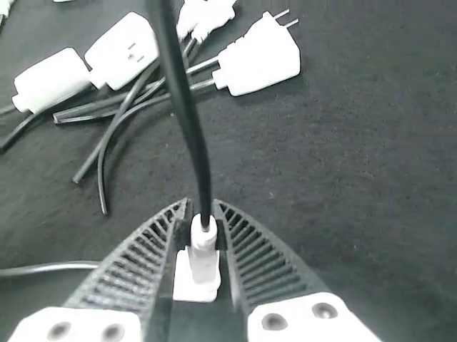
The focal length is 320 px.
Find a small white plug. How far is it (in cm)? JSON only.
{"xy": [56, 78], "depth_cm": 21.7}
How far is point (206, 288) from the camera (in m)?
0.149
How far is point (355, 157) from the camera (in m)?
0.182
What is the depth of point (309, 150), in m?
0.188
